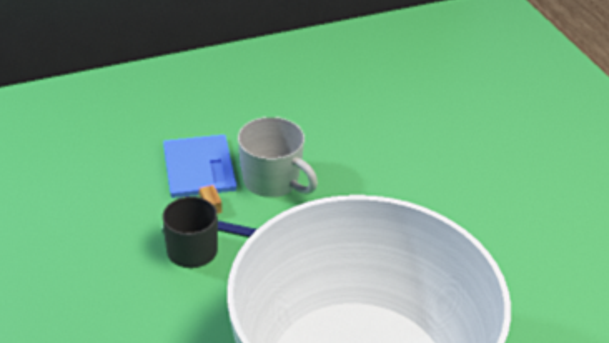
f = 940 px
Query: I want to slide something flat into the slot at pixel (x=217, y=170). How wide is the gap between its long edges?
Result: About 15 millimeters.
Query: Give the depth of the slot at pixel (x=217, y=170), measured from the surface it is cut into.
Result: About 5 millimeters.
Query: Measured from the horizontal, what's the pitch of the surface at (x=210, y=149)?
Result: About 0°.
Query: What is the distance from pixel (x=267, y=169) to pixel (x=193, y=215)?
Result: About 103 millimeters.
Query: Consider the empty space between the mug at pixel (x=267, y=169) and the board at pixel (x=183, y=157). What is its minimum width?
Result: About 10 millimeters.
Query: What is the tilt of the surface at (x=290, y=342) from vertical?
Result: About 89°.
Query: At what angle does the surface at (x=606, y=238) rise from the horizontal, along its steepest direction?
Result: About 0°.
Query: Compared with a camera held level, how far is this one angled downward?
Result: About 41°.
